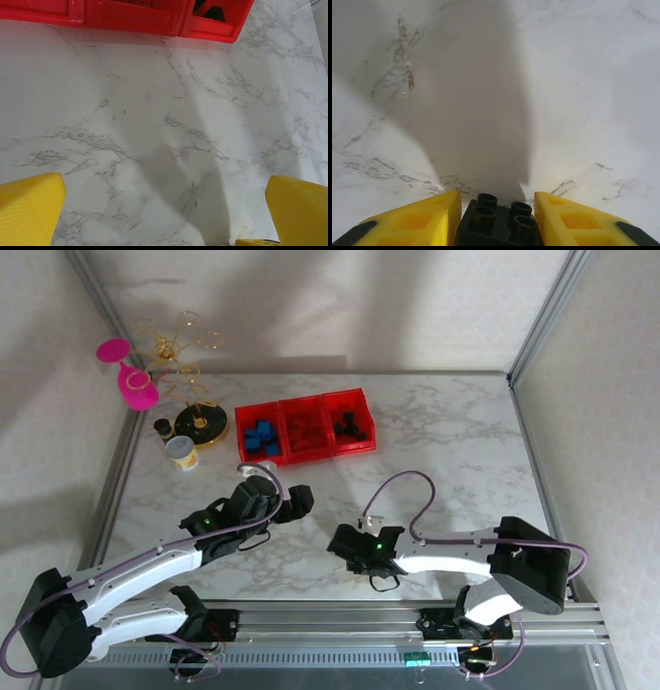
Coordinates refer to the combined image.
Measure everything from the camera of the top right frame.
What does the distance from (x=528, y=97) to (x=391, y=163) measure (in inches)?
3.09

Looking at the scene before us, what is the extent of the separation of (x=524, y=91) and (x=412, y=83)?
0.055 meters

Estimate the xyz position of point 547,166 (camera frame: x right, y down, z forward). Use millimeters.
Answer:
(25, 20, 97)

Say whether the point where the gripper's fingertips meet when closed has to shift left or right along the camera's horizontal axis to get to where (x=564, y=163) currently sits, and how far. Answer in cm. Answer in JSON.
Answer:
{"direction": "right", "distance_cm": 3.2}

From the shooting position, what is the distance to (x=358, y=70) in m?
0.102

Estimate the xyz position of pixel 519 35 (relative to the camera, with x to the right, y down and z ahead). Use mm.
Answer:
(11, -41, 92)

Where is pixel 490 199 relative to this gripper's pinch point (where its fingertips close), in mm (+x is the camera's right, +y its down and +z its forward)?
(-3, -3, -4)

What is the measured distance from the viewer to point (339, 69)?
10.3 cm

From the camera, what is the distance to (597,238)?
0.188 ft

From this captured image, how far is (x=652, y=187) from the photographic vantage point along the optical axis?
92 millimetres

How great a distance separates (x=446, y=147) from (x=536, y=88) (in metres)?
0.052

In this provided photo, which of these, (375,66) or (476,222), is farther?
(375,66)

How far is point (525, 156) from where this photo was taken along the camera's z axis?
97mm

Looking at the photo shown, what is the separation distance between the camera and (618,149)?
0.092m

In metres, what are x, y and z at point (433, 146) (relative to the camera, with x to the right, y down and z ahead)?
(-0.031, 0.011, 0.102)

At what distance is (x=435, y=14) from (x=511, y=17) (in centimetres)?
3.6

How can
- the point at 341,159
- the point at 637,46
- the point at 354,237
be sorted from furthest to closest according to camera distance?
the point at 341,159, the point at 637,46, the point at 354,237

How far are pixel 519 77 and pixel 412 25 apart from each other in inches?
2.26

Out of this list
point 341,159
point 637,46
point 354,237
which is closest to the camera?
point 354,237

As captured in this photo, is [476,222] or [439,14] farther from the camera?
[439,14]

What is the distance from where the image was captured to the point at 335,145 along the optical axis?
0.356ft

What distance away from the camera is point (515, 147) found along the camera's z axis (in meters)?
0.097

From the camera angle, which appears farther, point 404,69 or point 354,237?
point 404,69

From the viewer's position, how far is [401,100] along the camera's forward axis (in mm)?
101

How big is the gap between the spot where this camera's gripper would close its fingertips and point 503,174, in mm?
13

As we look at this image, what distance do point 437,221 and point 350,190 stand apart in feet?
0.253
